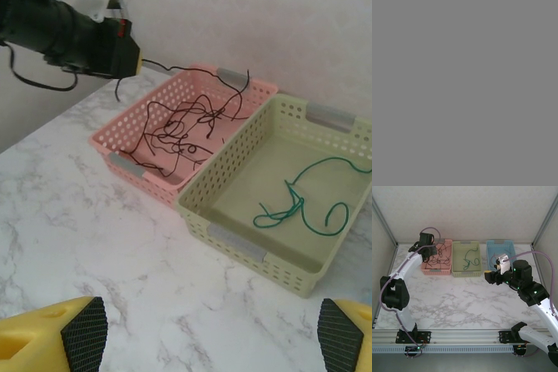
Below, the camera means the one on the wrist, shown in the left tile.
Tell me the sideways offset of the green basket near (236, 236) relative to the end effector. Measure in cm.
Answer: right by 2.8
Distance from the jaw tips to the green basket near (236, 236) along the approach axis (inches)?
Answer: 10.3
